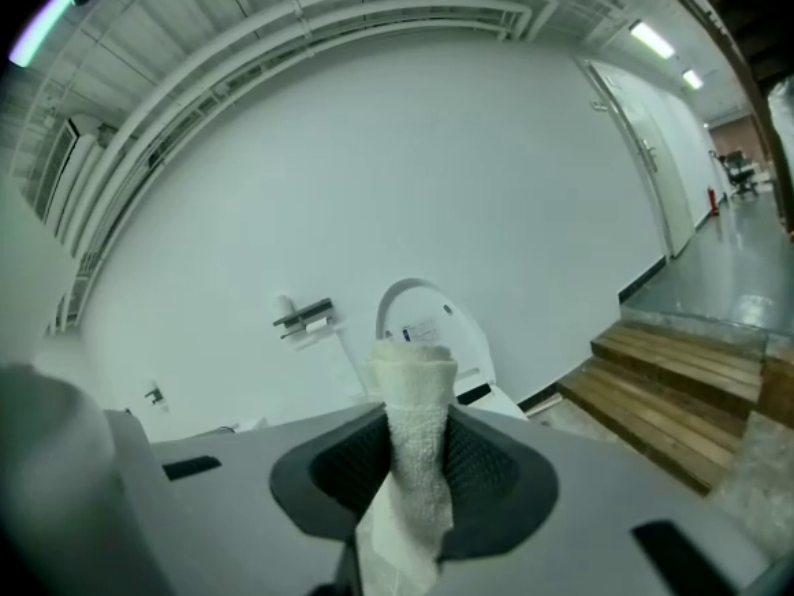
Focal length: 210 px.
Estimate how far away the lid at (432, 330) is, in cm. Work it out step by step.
Physical size: about 54.9 cm
Endpoints: (383, 295), (493, 373)
Size in the image = sqrt((493 - 383)^2 + (373 - 295)^2) = 135 px
Distance from the camera = focal length * physical size / size in the image = 210 * 54.9 / 135 = 85.4 cm
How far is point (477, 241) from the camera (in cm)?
97.1
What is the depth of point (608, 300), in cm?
106.2
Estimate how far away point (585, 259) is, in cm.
102.4
